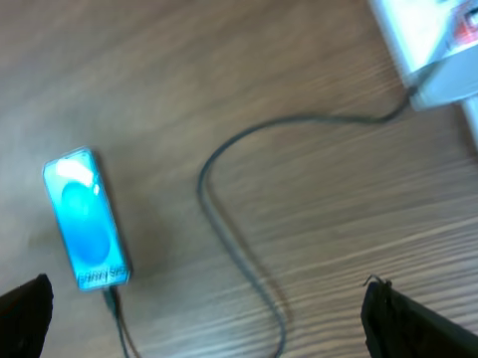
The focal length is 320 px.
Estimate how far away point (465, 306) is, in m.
0.260
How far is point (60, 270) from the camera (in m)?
0.373
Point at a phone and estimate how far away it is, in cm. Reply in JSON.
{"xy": [75, 185], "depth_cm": 34.8}
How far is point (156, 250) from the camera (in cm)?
33.6
